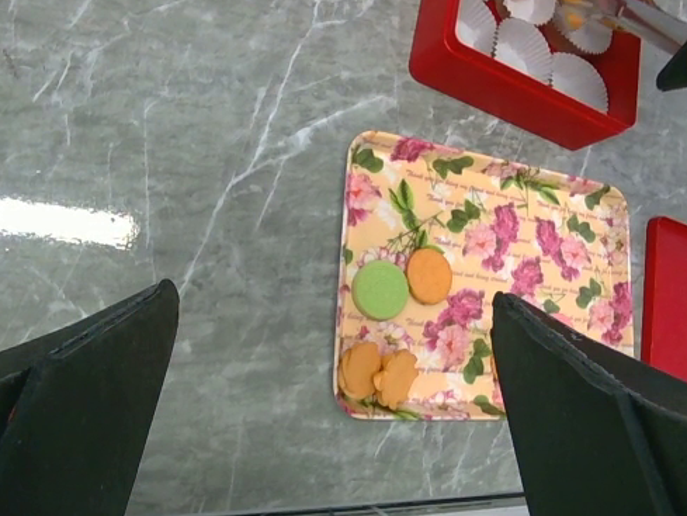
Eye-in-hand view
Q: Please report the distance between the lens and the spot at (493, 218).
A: 46.8 centimeters
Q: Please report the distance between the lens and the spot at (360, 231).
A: 41.8 centimeters
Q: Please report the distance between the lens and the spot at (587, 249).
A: 50.9 centimeters
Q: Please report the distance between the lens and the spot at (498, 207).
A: 47.2 centimeters
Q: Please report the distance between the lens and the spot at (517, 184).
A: 48.5 centimeters
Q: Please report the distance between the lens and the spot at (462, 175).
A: 46.3 centimeters
